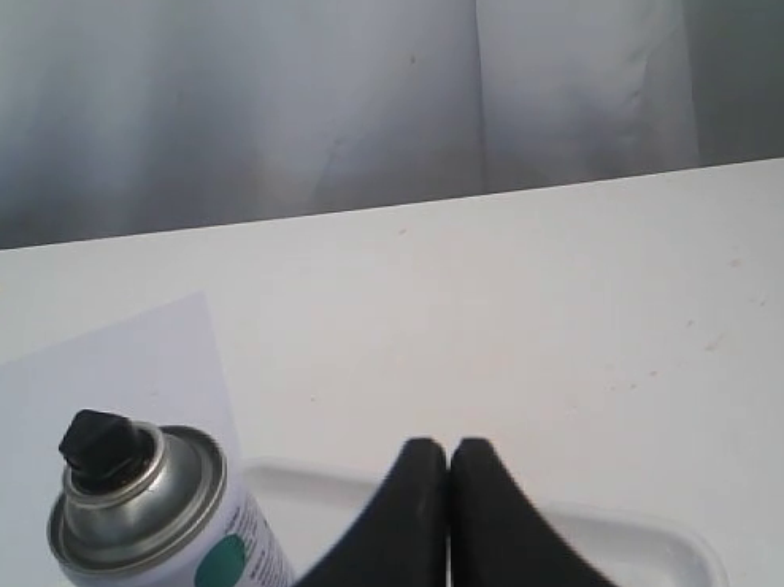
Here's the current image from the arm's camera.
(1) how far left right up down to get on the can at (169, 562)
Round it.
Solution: left: 8 cm, down: 8 cm
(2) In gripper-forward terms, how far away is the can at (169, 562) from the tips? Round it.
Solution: 10 cm
